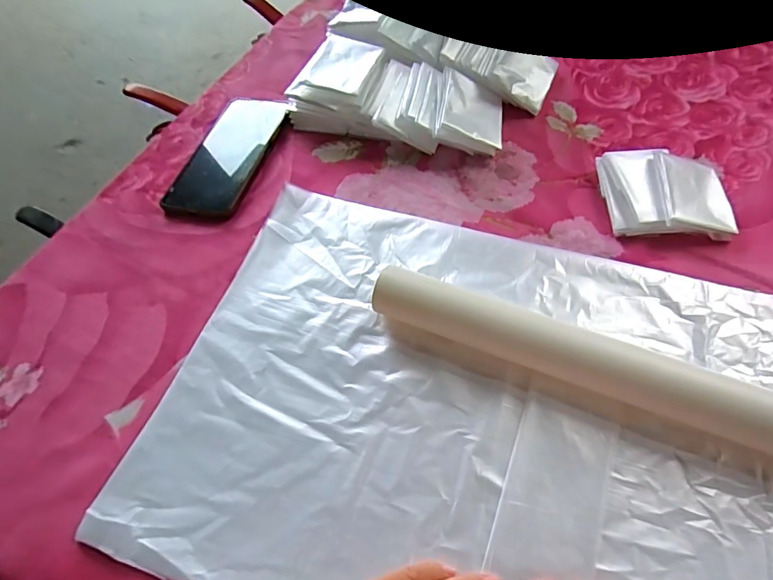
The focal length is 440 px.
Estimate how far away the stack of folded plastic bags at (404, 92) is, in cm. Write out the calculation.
Edges: (290, 84), (502, 123)
Physical size across the line of sight ≈ 22.3 cm
Size in pixels = √((502 - 290)² + (123 - 84)²) = 216 px
Distance = focal length · physical size / size in pixels = 440 · 22.3 / 216 = 45.4 cm
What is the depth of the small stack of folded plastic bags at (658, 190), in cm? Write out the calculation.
Edges: (600, 192), (728, 198)
Physical size across the line of sight ≈ 11.4 cm
Size in pixels = √((728 - 600)² + (198 - 192)²) = 128 px
Distance = focal length · physical size / size in pixels = 440 · 11.4 / 128 = 39.2 cm
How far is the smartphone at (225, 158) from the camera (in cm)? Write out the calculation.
Edges: (271, 100), (190, 216)
Physical size across the line of sight ≈ 14.6 cm
Size in pixels = √((271 - 190)² + (216 - 100)²) = 141 px
Distance = focal length · physical size / size in pixels = 440 · 14.6 / 141 = 45.6 cm
